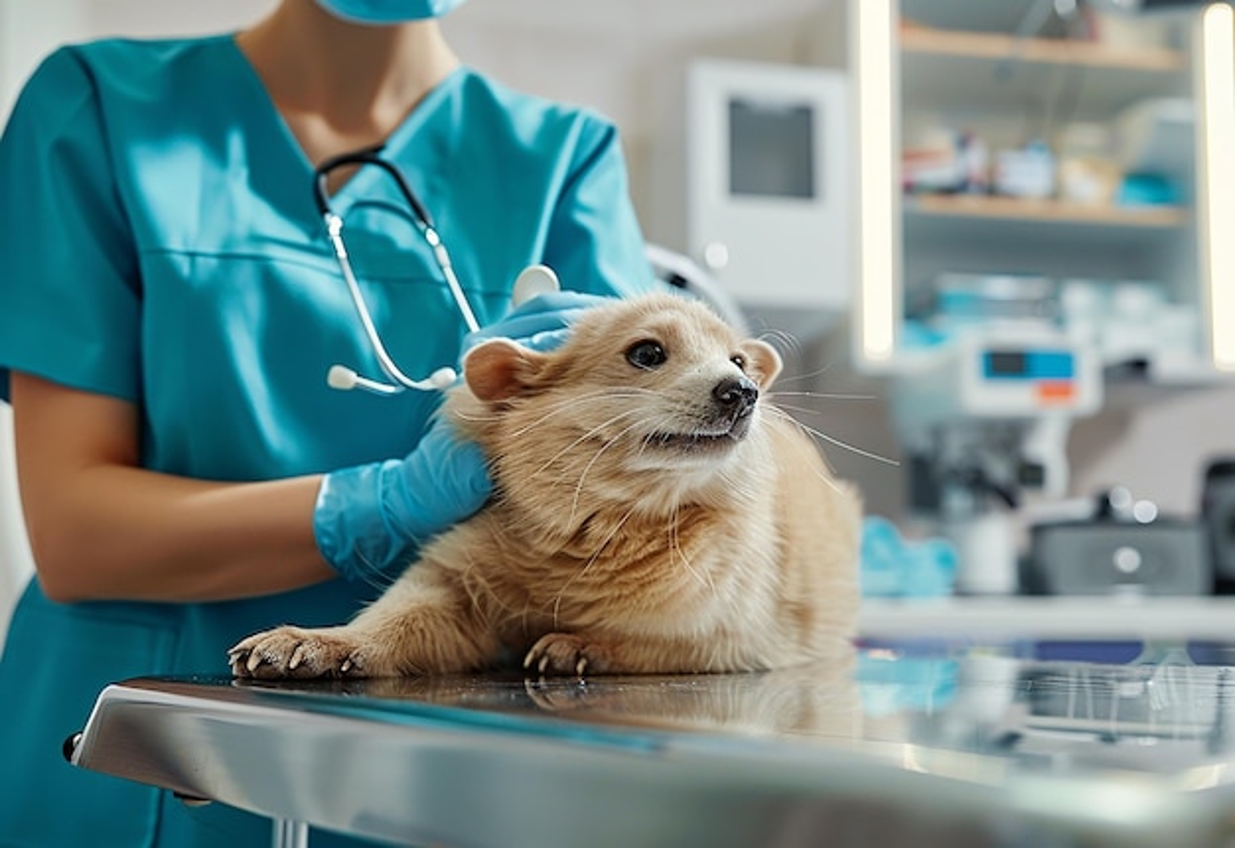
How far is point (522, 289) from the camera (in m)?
1.074
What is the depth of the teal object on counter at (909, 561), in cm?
249.4
